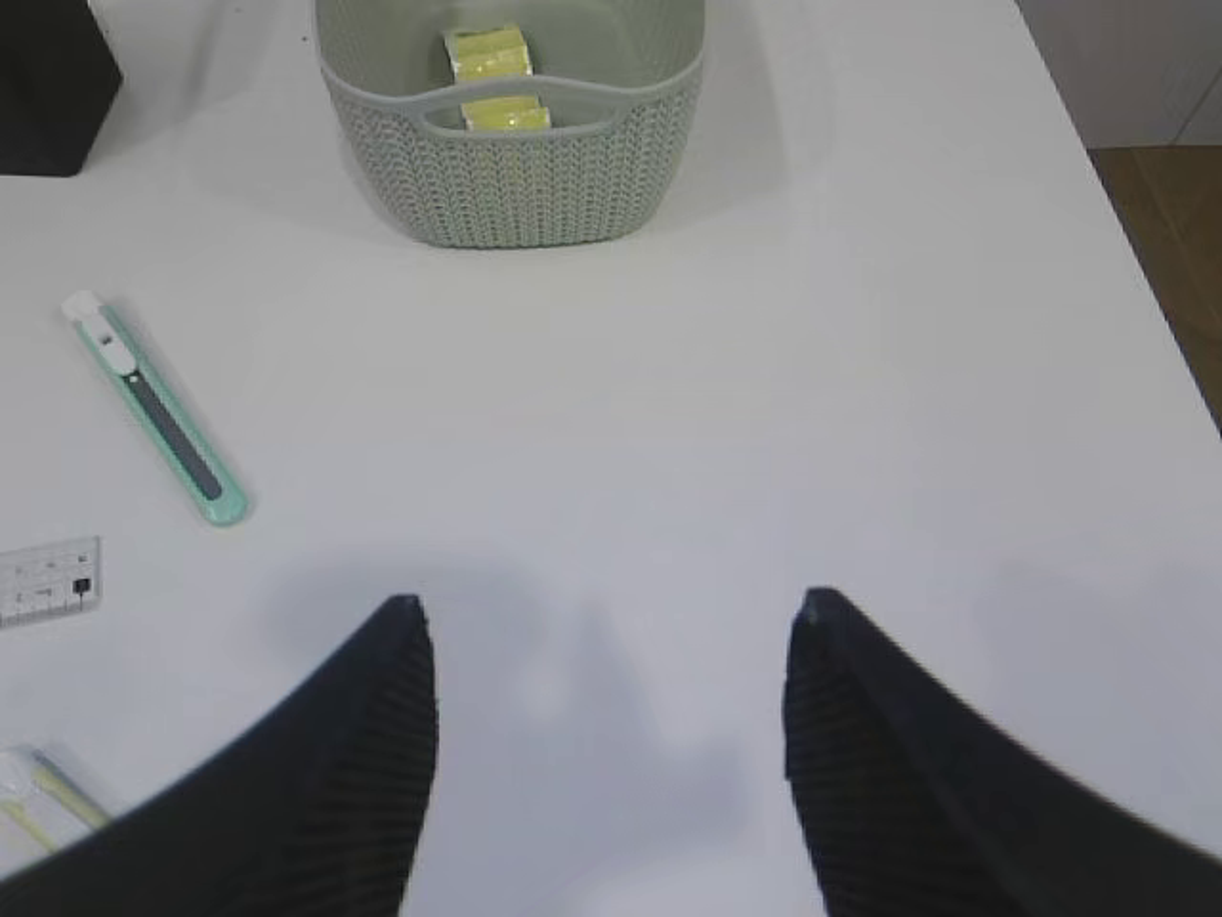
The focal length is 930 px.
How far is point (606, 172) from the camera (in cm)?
37.4
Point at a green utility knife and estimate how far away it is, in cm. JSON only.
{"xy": [142, 386], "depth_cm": 36.6}
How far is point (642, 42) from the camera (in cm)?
48.6
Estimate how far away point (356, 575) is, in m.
0.34
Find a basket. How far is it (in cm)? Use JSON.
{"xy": [617, 62], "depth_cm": 49.3}
